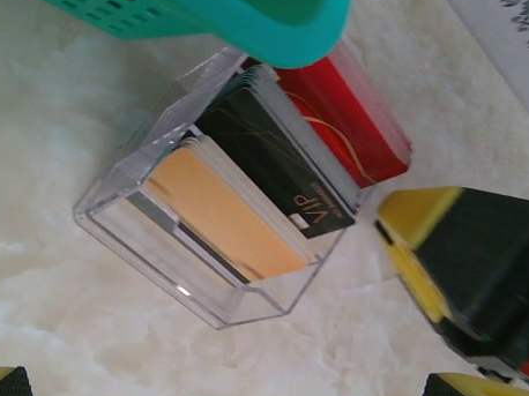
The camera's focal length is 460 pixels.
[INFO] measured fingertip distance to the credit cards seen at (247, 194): 4 inches
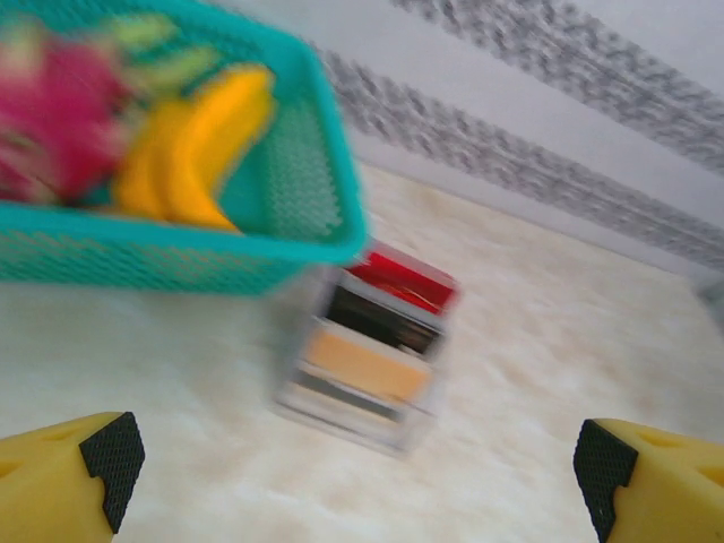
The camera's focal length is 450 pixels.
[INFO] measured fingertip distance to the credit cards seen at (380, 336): 9 inches
